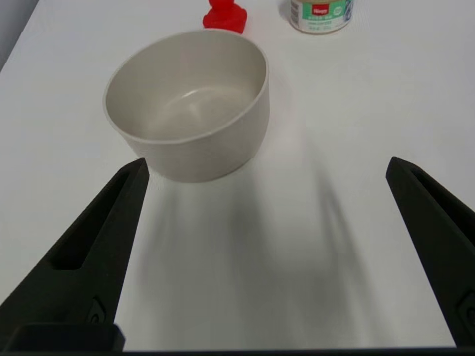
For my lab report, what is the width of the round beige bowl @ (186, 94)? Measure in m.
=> 0.108 m
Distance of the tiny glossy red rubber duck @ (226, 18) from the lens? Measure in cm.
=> 31.1 cm
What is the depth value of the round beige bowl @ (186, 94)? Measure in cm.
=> 27.6 cm
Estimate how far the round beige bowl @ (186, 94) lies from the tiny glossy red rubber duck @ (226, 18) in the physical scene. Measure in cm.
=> 9.7 cm
